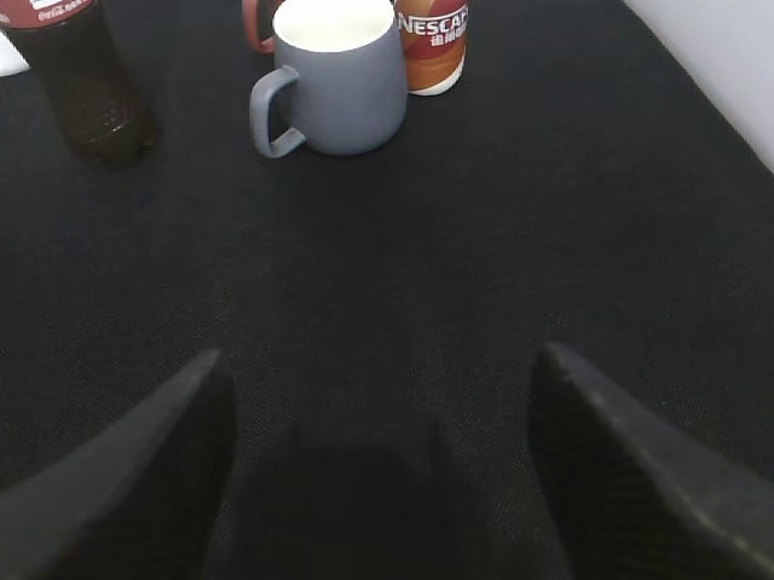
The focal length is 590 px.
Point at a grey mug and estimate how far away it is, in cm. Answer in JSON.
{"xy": [333, 79], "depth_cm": 29.2}
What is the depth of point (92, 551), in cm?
6.6
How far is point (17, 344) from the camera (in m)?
0.270
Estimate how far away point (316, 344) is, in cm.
26.0
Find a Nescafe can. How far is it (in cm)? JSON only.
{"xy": [433, 42], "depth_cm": 33.3}
